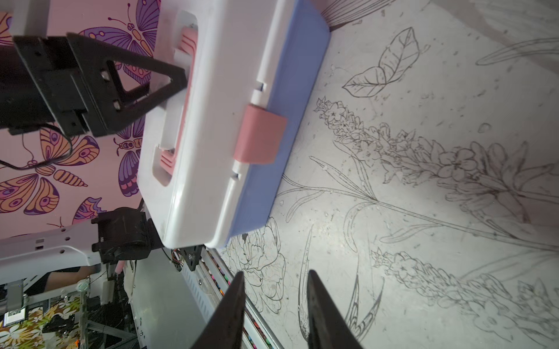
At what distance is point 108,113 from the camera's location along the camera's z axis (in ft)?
0.497

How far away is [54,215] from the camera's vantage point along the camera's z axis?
551mm

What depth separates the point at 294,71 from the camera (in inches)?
7.52

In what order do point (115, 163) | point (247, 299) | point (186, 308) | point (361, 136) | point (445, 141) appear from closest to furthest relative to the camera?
point (445, 141) < point (361, 136) < point (247, 299) < point (186, 308) < point (115, 163)

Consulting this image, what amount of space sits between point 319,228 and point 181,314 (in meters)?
0.434

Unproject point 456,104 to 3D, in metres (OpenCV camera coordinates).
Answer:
(0.132, -0.045, 0.143)

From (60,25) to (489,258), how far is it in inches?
30.67

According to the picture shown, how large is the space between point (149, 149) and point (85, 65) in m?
0.097

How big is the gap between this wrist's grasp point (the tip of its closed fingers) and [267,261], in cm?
18.9

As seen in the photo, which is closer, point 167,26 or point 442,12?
point 442,12

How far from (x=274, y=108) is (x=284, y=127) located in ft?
0.067

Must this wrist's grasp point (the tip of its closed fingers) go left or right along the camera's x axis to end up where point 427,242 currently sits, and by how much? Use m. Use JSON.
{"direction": "right", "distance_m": 0.118}

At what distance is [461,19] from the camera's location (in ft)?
0.466

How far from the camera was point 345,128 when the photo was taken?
0.654 ft

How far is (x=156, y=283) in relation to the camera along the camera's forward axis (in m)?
0.580

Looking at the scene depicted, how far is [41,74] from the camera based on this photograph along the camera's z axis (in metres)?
0.133

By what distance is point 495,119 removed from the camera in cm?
12.9

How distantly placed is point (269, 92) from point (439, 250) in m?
0.179

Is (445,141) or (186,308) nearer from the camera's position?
(445,141)

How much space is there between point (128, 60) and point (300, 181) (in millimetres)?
191

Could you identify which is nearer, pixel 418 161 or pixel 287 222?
pixel 418 161

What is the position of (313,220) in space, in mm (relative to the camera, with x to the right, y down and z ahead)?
(44, 52, 223)

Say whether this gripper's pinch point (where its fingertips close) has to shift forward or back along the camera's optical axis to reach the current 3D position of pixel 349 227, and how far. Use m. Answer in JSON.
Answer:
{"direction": "forward", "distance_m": 0.099}

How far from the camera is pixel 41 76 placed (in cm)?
13.3

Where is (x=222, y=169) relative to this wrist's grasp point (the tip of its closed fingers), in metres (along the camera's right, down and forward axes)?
(-0.049, -0.052, 0.086)

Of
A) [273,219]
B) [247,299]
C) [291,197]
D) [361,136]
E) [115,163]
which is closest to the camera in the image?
[361,136]

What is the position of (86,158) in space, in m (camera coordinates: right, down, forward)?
(-0.531, -0.033, 0.553)
